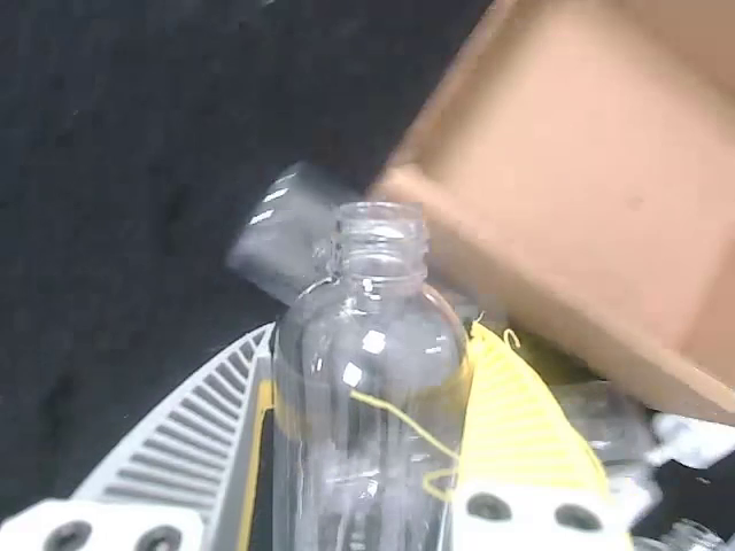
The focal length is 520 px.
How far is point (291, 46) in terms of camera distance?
8.27 inches

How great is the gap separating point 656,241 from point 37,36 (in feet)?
0.86

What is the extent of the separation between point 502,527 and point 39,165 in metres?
0.19

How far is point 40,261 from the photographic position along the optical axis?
0.607 feet

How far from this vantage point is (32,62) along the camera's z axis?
0.20 m

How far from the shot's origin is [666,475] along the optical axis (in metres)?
0.21

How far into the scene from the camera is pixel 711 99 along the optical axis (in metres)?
0.24

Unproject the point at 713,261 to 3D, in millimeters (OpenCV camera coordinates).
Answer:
(157, -3, 229)

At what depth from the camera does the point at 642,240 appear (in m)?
0.23

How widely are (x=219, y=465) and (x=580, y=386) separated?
170mm

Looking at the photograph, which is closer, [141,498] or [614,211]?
[141,498]

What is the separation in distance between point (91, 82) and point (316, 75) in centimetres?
8.4

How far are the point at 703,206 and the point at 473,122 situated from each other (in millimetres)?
110

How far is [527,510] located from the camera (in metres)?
0.07

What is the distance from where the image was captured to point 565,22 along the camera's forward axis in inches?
9.15

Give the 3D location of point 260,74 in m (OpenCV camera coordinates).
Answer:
(-0.037, -0.076, 0.206)

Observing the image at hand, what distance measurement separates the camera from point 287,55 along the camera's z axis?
209 mm

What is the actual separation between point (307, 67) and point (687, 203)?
0.17 meters

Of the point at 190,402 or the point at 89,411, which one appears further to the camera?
the point at 89,411

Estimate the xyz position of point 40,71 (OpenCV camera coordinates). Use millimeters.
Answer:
(-116, -73, 194)
